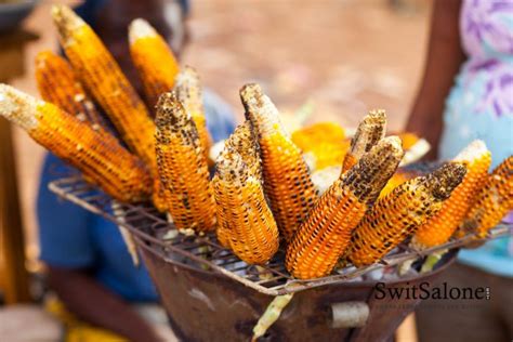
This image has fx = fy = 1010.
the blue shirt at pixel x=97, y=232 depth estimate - 1551 mm
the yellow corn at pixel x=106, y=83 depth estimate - 1095 mm
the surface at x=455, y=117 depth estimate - 1276 mm
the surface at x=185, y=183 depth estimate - 978 mm
